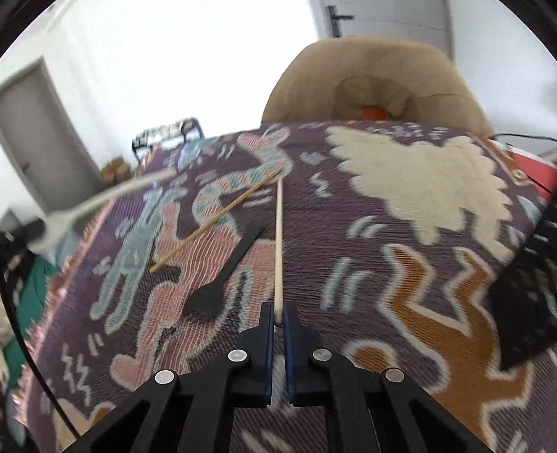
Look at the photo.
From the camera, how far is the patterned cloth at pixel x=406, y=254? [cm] 16.8 cm.
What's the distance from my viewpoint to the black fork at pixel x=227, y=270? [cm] 19.4 cm.
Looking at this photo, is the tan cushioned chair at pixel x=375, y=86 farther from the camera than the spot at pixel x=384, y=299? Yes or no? Yes.
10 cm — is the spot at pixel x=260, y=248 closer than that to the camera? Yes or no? No.
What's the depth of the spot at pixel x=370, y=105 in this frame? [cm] 47.8 cm.
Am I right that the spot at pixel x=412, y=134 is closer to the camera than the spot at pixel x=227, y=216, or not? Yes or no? No.
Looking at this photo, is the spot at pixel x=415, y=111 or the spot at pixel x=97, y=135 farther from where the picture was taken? The spot at pixel x=97, y=135.
